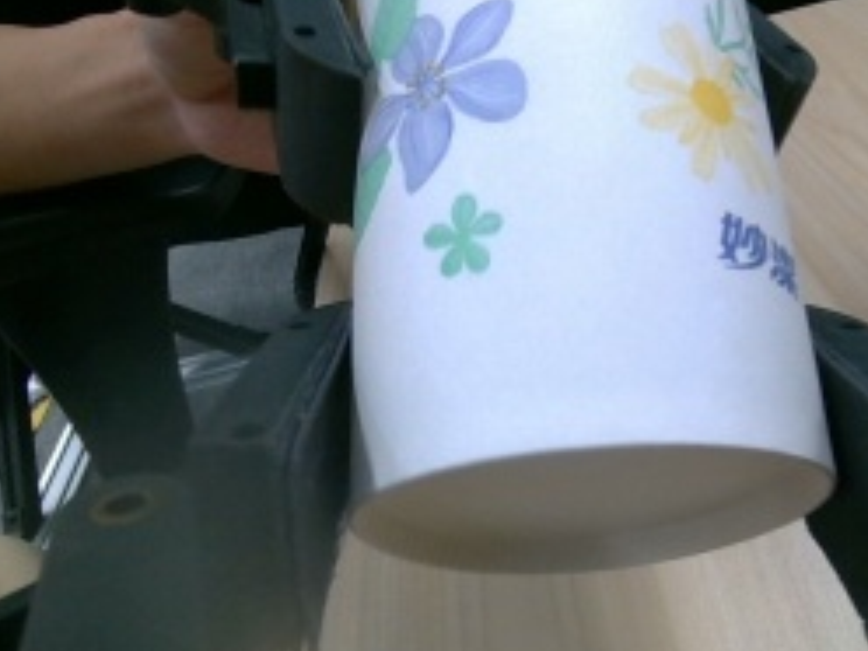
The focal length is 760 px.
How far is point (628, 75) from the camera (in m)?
0.07
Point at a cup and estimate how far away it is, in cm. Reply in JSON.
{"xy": [568, 243], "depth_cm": 6.8}
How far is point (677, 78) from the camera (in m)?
0.07
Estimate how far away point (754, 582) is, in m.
0.19
